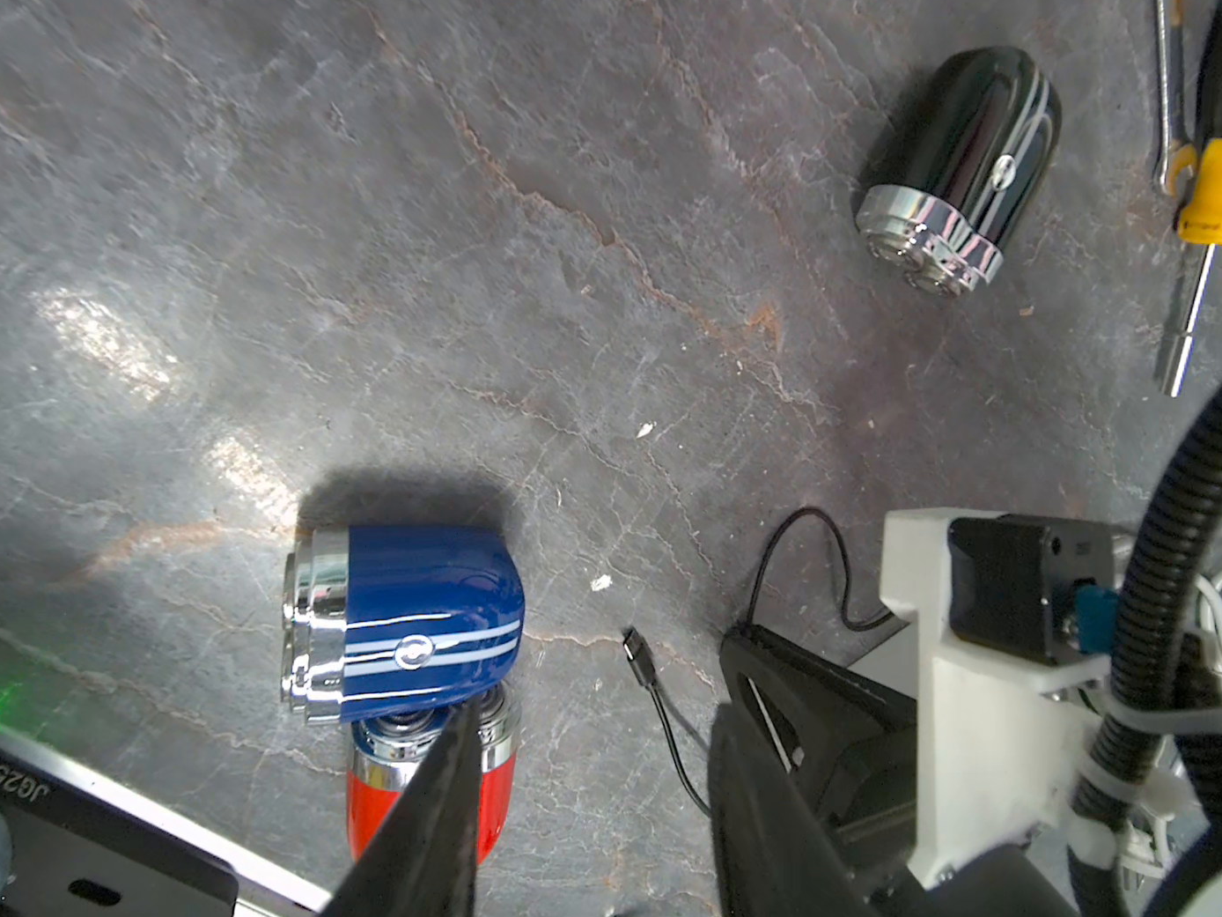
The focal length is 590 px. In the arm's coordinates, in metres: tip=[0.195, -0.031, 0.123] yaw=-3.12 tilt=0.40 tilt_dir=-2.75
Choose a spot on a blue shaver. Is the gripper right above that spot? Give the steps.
Blue shaver: at (404, 624)
Going straight down, the gripper lands at: (465, 471)
Error right in the picture ≈ -0.025 m
Error up in the picture ≈ -0.028 m
Picture right, in the arm's axes = (cos(yaw), sin(yaw)) = (cos(-3.12), sin(-3.12)) = (-1.000, -0.022)
Picture up, in the arm's axes = (-sin(yaw), cos(yaw)) = (0.022, -1.000)
Move = error right · picture right + error up · picture up = -0.025 · (-1.000, -0.022) + (-0.028) · (0.022, -1.000) = (0.024, 0.029) m
Goal = tip + move = (0.195, -0.031) + (0.024, 0.029) = (0.219, -0.002) m
Length of the move = √(0.024² + 0.029²) = 0.038 m
Lined up (within 0.02 m)? 0.038 ≥ 0.02, so no
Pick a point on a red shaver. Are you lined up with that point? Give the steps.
Red shaver: at (496, 788)
Going straight down, the gripper lands at: (465, 471)
Error right in the picture ≈ -0.001 m
Error up in the picture ≈ -0.102 m
Picture right, in the arm's axes = (cos(yaw), sin(yaw)) = (cos(-3.12), sin(-3.12)) = (-1.000, -0.022)
Picture up, in the arm's axes = (-sin(yaw), cos(yaw)) = (0.022, -1.000)
Move = error right · picture right + error up · picture up = -0.001 · (-1.000, -0.022) + (-0.102) · (0.022, -1.000) = (-0.001, 0.102) m
Goal = tip + move = (0.195, -0.031) + (-0.001, 0.102) = (0.194, 0.071) m
Length of the move = √((-0.001)² + 0.102²) = 0.102 m
Lined up (within 0.02 m)? 0.102 ≥ 0.02, so no
